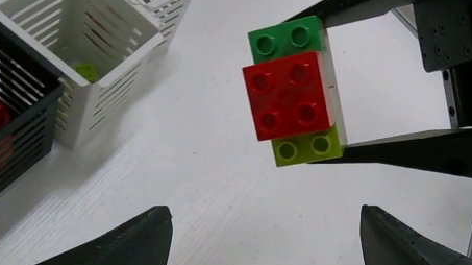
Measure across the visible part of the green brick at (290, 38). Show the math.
True size ~ 3.3 cm
Endpoints: (250, 46), (324, 32)
Size in the image = sqrt((324 - 250)**2 + (46 - 32)**2) = 75 px
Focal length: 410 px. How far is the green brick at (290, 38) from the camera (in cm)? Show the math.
Depth = focal length * true size / size in the image = 410 * 3.3 / 75 = 18.0 cm
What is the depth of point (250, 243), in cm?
40.1
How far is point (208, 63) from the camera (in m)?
0.456
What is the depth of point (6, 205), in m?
0.308
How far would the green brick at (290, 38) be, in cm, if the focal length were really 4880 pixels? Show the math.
Depth = focal length * true size / size in the image = 4880 * 3.3 / 75 = 214.7 cm
